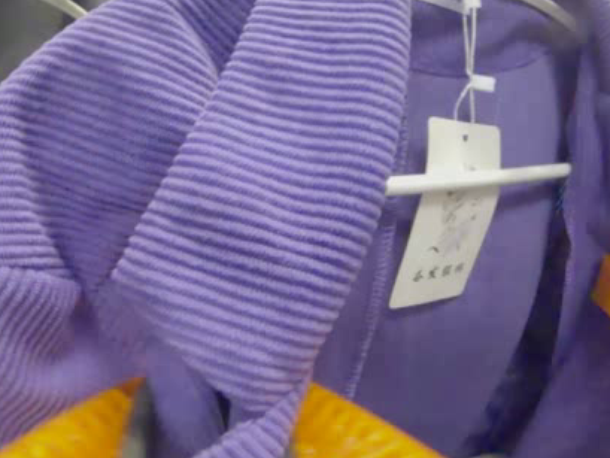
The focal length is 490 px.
Between the white paper tag seen at (451, 217) and the purple ribbed jacket seen at (209, 187), what's the distance? I need it in centimetres. Return JSON.
Answer:
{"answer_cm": 13}
From the camera, how far is the spot at (576, 102)? I need it in centimetres. Return JSON.
Answer:
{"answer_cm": 20}
Quick one: depth of the spot at (509, 243)? I need it in centimetres. Return JSON.
Answer:
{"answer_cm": 22}
The spot at (246, 106) to the spot at (457, 137), how far? I need it in centimetres. Return JSON.
Answer:
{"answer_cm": 11}
How much further from the camera does the white paper tag seen at (451, 217) appear to be than the purple ribbed jacket seen at (209, 187)? I need it in centimetres. Return JSON.
Answer:
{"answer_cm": 10}
What is the distance between the camera and the spot at (266, 96)? I need it in centimetres. Return JSON.
Answer:
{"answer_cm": 10}
